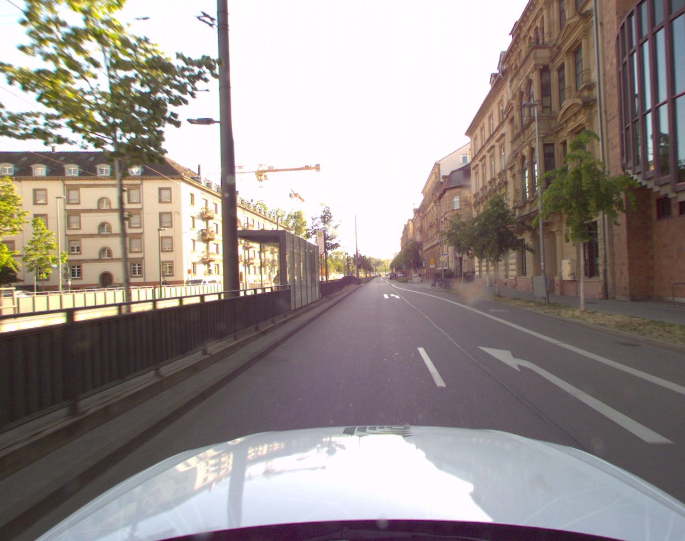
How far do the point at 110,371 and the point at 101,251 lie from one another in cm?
5822

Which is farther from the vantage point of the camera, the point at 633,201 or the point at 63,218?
the point at 63,218

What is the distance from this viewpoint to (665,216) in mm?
14977

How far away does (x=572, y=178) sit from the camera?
40.6 feet

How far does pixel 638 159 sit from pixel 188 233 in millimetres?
53691

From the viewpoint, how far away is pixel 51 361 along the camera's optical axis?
3.71m

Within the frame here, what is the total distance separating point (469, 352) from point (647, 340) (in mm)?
4267

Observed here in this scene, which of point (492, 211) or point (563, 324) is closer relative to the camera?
point (563, 324)

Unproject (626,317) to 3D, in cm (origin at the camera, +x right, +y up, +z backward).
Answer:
(834, -135, -1153)

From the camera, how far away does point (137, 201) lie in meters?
55.6

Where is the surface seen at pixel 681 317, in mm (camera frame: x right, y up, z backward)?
(9430, -1278, -10806)

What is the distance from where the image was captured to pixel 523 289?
2719cm

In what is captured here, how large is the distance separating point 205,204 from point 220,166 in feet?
189

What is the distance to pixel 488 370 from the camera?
20.5ft

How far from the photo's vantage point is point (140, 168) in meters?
6.07

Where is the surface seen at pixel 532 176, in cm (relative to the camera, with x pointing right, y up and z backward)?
(1105, 537, -2311)

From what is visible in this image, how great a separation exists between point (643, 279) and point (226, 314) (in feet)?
52.9

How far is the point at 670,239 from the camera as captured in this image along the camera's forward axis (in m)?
14.6

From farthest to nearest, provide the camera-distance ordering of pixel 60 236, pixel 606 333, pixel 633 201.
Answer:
pixel 60 236 > pixel 633 201 > pixel 606 333

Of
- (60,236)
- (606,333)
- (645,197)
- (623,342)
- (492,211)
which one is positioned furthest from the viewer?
(60,236)

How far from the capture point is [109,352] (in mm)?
4482

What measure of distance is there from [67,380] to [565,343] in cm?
888

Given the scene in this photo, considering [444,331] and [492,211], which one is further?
[492,211]
